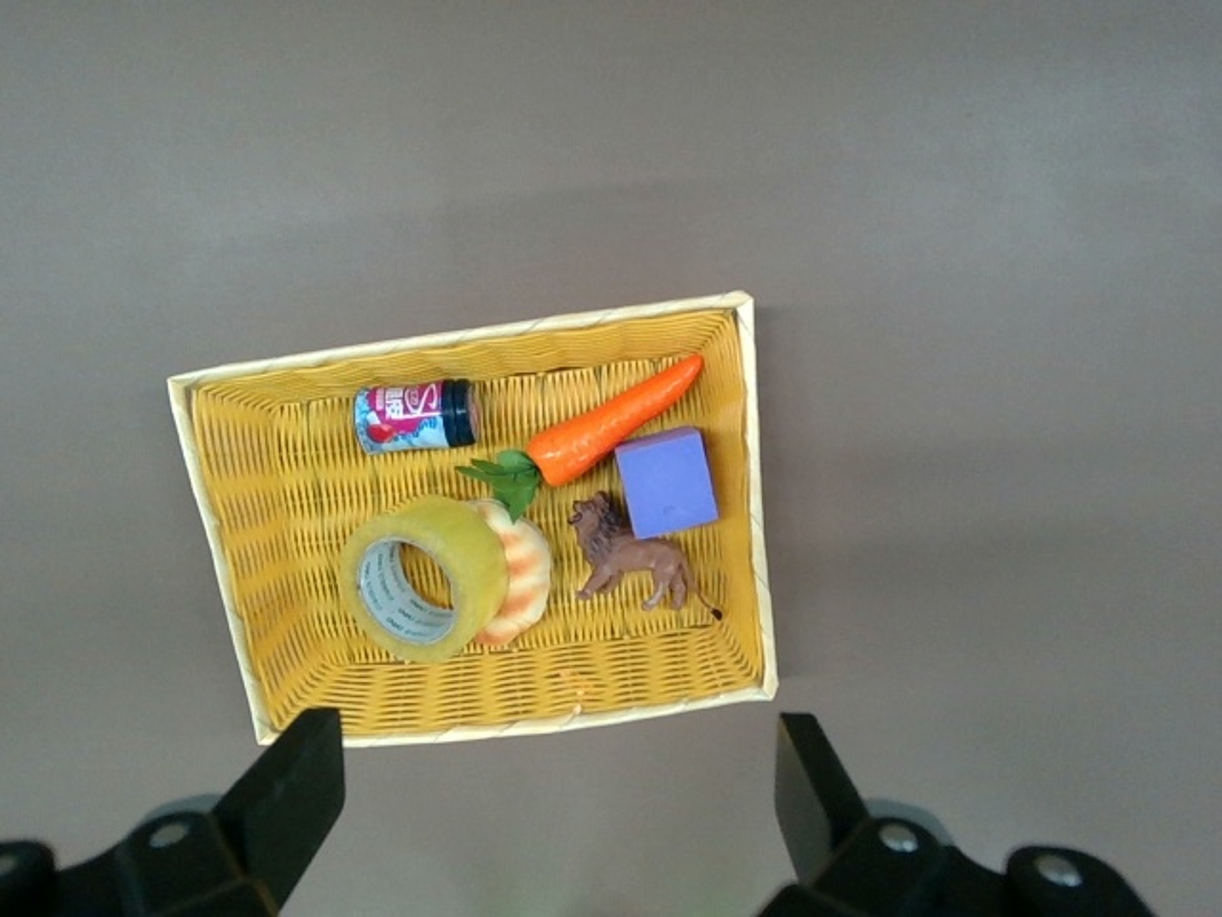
Which vertical edge of the frame is not the closest one to the tape, right or left?
A) left
B) right
B
Suppose a hand passes sideways just in front of the lens, blocking the tape later than the purple block at (663, 467). From which side, left or right, did it enter?
A) right
B) left
A
Which is nearer to bumping into the top border of the picture: the tape or the purple block at (663, 467)?
A) the tape
B) the purple block
B
